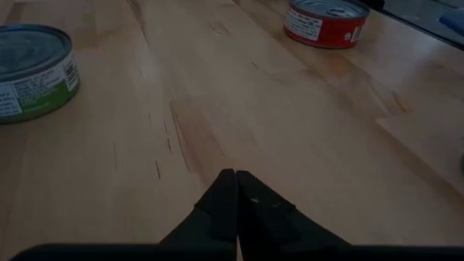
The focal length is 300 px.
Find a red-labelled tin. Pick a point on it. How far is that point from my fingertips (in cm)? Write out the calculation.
Where the fingertips would meet: pixel (241, 185), depth ≈ 11.0 cm
Red-labelled tin: pixel (326, 16), depth ≈ 28.6 cm
Ahead = object depth - fingertip depth = 28.6 - 11.0 = 17.6 cm
Right of the fingertips ≈ 9.9 cm
Down from the fingertips ≈ -13.3 cm
Distance = sqrt(ahead^2 + right^2 + down^2) = sqrt(17.6^2 + 9.9^2 + (-13.3)^2) = 24.2 cm
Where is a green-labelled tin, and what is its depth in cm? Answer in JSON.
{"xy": [3, 71], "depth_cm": 17.6}
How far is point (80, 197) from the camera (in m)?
0.15
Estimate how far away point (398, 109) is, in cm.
22.6
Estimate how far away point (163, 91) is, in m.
0.23
